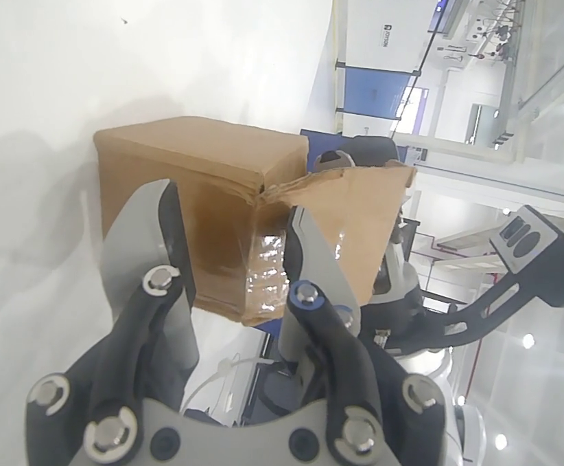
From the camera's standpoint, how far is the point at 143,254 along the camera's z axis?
0.095 meters

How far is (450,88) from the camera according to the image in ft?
20.502

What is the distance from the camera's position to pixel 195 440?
0.060 m

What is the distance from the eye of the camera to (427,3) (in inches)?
131.90

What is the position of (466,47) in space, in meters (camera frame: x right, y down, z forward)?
(3.264, -3.268, 5.926)

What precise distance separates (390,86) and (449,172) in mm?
1978

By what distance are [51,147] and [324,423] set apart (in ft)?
0.426

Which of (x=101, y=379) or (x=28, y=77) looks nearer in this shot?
(x=101, y=379)

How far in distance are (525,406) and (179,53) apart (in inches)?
293.19

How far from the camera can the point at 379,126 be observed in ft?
18.244

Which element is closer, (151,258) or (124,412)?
(124,412)

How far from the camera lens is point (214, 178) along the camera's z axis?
12.4 centimetres

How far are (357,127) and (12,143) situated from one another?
6061 mm

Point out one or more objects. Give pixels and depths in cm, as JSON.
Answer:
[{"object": "carton", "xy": [203, 157], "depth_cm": 12.6}]

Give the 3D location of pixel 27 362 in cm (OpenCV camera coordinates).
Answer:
(-11.1, 5.7, 13.0)

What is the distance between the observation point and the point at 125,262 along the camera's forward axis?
3.66 inches

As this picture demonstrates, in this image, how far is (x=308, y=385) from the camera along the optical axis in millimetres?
87

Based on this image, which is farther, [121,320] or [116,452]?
[121,320]
